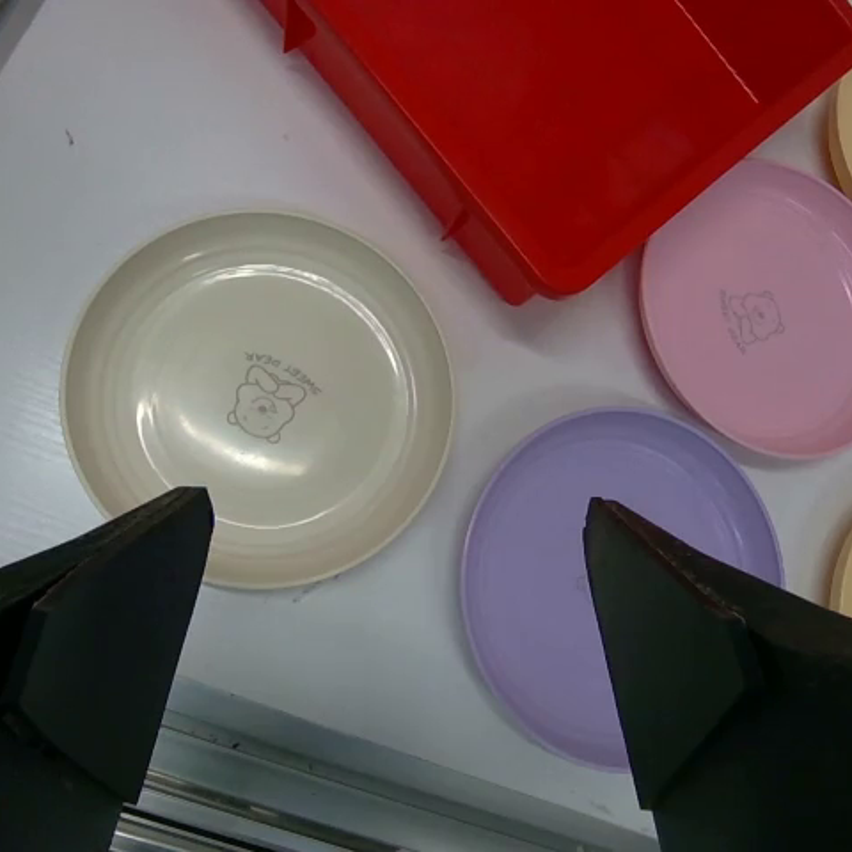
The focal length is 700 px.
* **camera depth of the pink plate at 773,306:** 46.4 cm
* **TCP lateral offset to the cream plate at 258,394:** left 8.3 cm
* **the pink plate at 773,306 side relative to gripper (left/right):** right
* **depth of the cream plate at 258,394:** 37.5 cm
